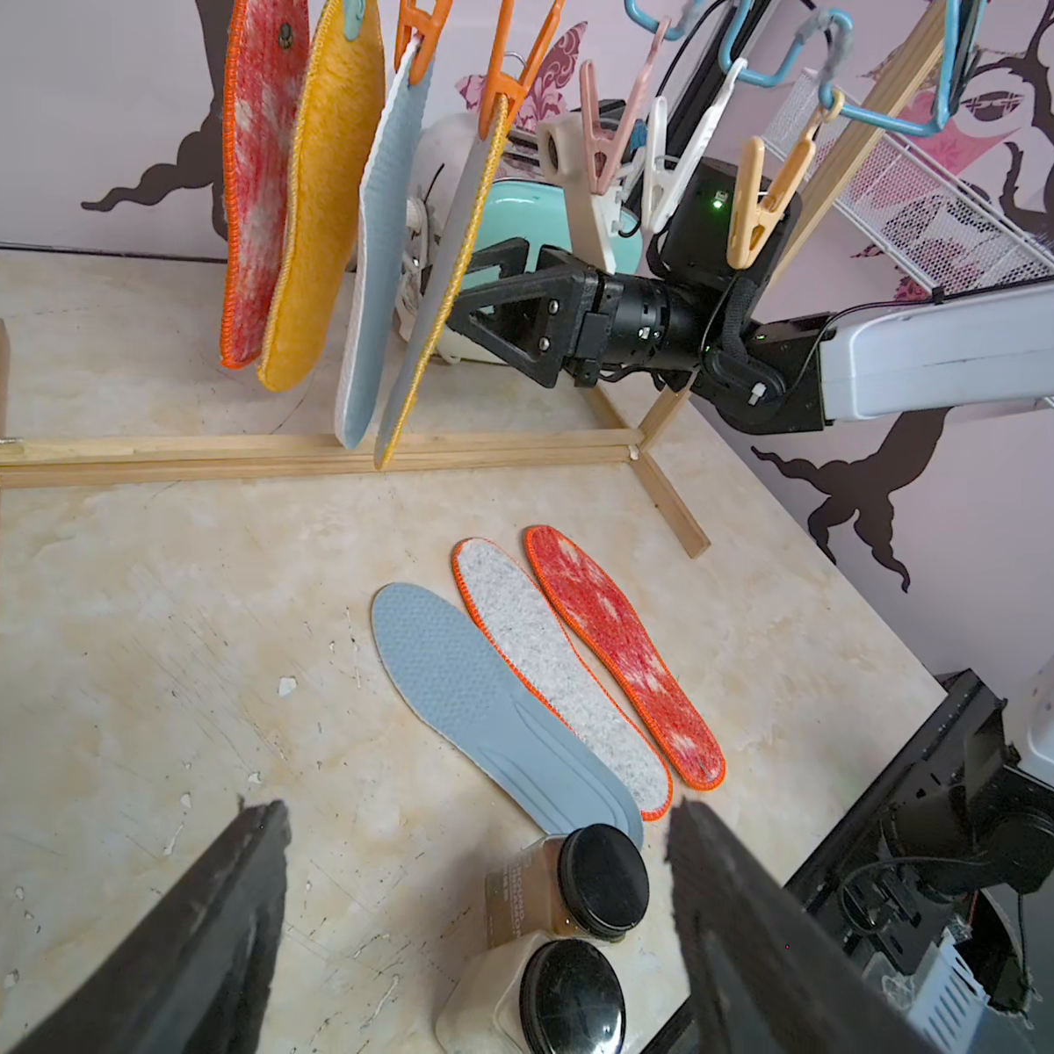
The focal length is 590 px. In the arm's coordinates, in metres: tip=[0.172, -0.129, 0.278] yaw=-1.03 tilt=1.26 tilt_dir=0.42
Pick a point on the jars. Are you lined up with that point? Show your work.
Jars: pixel (603, 880)
Spot straight below the gripper: (267, 1019)
Error right in the picture ≈ 0.132 m
Error up in the picture ≈ 0.042 m
Picture right, in the arm's axes = (cos(yaw), sin(yaw)) = (cos(-1.03), sin(-1.03)) = (0.515, -0.857)
Picture up, in the arm's axes = (-sin(yaw), cos(yaw)) = (0.857, 0.515)
Move = error right * picture right + error up * picture up = 0.132 * (0.515, -0.857) + 0.042 * (0.857, 0.515) = (0.104, -0.091) m
Goal = tip + move = (0.172, -0.129) + (0.104, -0.091) = (0.276, -0.220) m
Length of the move = sqrt(0.104^2 + (-0.091)^2) = 0.138 m
Lined up (within 0.02 m)? 0.138 >= 0.02, so no
